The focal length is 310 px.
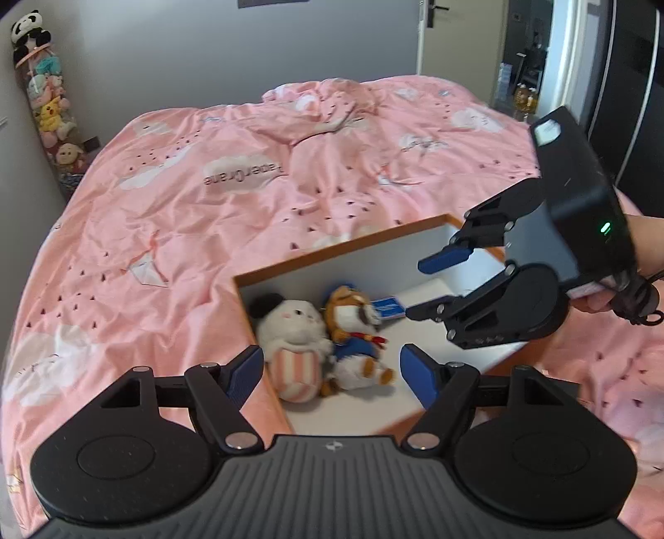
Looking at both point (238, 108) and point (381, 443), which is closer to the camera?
point (381, 443)

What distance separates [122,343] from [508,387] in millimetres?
407

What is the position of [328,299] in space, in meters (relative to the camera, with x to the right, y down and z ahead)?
(-0.006, 0.028, 0.387)

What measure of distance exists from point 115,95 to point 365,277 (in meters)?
2.014

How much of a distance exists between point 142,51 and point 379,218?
1859 millimetres

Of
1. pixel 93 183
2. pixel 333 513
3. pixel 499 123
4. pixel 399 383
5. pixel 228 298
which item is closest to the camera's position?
pixel 333 513

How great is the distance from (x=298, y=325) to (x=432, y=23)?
7.282 feet

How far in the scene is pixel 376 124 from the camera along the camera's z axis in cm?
84.4

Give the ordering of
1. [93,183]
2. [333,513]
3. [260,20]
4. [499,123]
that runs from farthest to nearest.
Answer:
[260,20]
[499,123]
[93,183]
[333,513]

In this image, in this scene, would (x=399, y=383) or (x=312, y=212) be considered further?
(x=312, y=212)

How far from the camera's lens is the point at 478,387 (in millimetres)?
86

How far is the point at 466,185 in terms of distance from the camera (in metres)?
0.533

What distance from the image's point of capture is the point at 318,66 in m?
1.637

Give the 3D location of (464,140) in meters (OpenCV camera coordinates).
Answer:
(0.377, -0.391, 0.770)

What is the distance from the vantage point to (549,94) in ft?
7.331

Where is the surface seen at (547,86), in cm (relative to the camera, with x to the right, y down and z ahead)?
(229.6, -203.9, 224.2)

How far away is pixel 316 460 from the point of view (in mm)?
55

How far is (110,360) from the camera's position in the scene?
29.6 centimetres

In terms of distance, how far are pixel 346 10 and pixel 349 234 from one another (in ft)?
6.040

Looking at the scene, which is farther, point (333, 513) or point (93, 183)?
point (93, 183)

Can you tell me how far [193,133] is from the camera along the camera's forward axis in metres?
0.825

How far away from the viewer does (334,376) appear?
32.3 centimetres

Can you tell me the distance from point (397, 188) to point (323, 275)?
297mm
